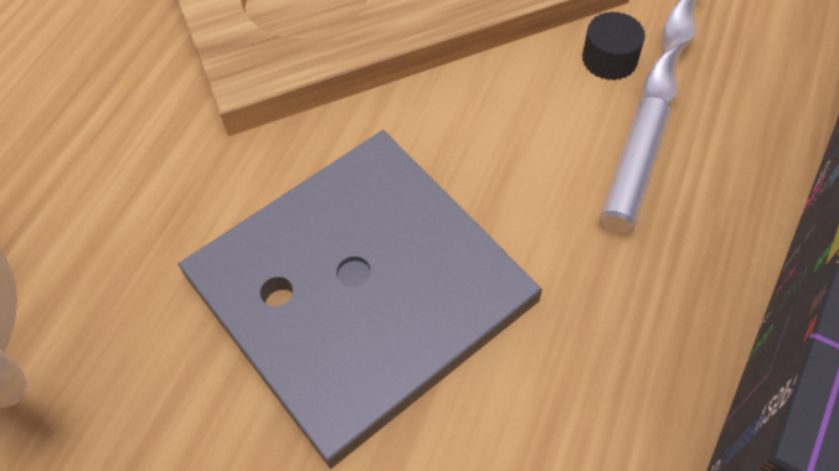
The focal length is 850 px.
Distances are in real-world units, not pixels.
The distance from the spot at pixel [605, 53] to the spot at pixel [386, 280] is 113 mm.
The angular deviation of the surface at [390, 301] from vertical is 90 degrees.
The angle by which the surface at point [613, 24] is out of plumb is 90 degrees.
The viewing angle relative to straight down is 30 degrees.
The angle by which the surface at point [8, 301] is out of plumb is 0 degrees.
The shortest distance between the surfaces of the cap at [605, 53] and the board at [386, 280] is 76 mm.
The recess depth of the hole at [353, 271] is 3 mm.
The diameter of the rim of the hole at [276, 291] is 10 mm.
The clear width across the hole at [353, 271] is 10 mm.
